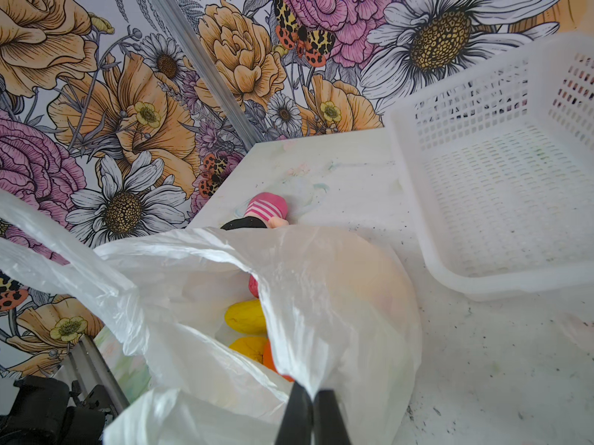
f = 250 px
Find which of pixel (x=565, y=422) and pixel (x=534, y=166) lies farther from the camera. Pixel (x=534, y=166)
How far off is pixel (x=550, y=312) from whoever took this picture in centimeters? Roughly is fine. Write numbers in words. Twenty-four centimetres
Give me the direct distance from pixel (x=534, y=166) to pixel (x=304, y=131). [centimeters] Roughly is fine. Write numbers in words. Fifty-nine centimetres
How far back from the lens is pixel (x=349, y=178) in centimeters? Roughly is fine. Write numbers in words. Fifty-four centimetres
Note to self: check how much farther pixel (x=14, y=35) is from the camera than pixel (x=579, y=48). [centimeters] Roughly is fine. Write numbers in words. Twenty-two centimetres
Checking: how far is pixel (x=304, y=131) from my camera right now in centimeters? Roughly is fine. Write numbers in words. Eighty centimetres
